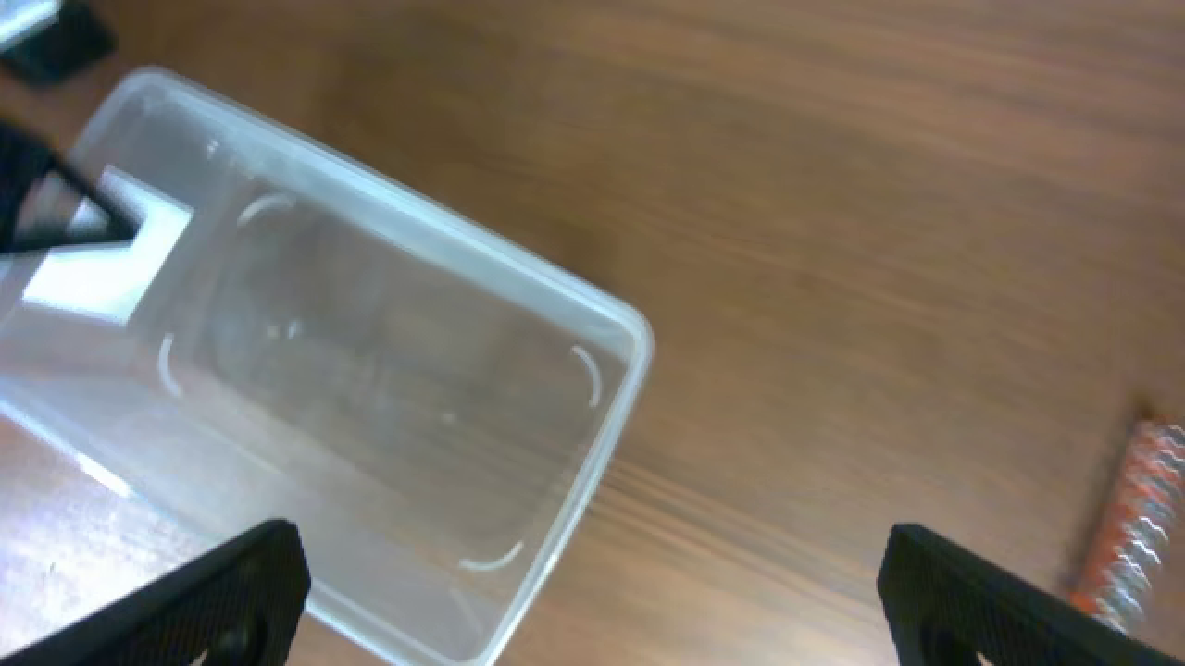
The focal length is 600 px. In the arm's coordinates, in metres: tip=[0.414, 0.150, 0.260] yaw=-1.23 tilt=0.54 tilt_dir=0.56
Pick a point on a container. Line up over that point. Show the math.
Container: at (323, 363)
Where the gripper would land: (645, 430)
Error right in the picture ≈ -0.212 m
Error up in the picture ≈ 0.040 m
Picture right, in the arm's axes = (cos(yaw), sin(yaw)) = (cos(-1.23), sin(-1.23)) = (0.334, -0.942)
Picture up, in the arm's axes = (-sin(yaw), cos(yaw)) = (0.942, 0.334)
Move = error right · picture right + error up · picture up = -0.212 · (0.334, -0.942) + 0.040 · (0.942, 0.334) = (-0.033, 0.213) m
New position = tip + move = (0.414, 0.150) + (-0.033, 0.213) = (0.381, 0.363) m
Length of the move = √((-0.033)² + 0.213²) = 0.216 m
Lined up already (within 0.02 m)? 0.216 ≥ 0.02, so no
